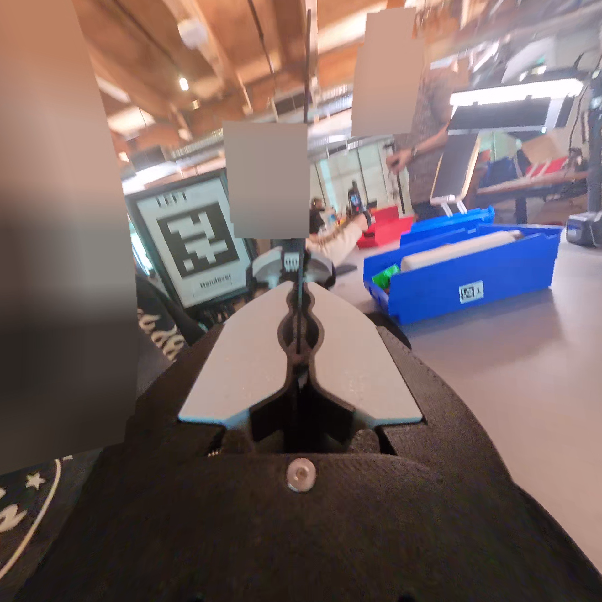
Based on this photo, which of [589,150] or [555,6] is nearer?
[589,150]

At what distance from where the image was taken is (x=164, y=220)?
600mm

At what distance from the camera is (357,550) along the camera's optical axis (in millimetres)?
41

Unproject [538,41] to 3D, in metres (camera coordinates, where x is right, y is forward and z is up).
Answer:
(3.469, 3.689, 3.794)

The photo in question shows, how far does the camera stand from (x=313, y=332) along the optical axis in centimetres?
10.1

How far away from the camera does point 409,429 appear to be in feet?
0.205

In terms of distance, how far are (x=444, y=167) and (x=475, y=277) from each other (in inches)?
41.86

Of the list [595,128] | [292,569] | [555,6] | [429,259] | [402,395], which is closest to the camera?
[292,569]

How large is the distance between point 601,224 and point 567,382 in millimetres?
374

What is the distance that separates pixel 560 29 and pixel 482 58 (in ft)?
2.937

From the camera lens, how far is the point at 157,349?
335mm

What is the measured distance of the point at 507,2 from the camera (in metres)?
3.648

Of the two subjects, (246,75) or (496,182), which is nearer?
(496,182)

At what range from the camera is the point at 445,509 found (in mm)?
45

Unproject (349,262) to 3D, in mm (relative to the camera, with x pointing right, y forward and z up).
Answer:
(233, 1206, 183)

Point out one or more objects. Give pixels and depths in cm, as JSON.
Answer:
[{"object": "blue plastic bin", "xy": [455, 277], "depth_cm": 43.1}]

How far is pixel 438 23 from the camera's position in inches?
152.61

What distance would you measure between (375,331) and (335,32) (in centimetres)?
542.0
